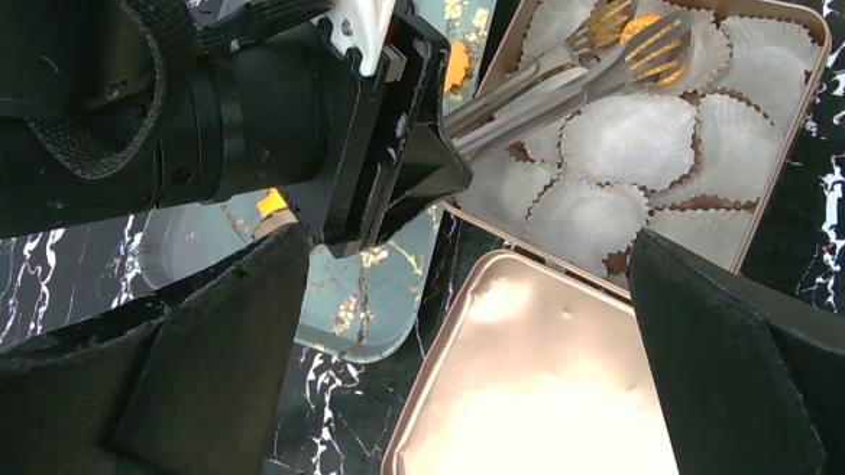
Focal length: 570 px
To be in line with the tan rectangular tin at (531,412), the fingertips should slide 4.2 cm to the right.
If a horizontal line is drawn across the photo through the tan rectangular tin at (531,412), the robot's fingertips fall above it.
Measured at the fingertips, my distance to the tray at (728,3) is 27.0 cm.
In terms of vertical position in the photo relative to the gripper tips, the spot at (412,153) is further up.
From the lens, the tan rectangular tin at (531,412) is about 35.9 cm away.
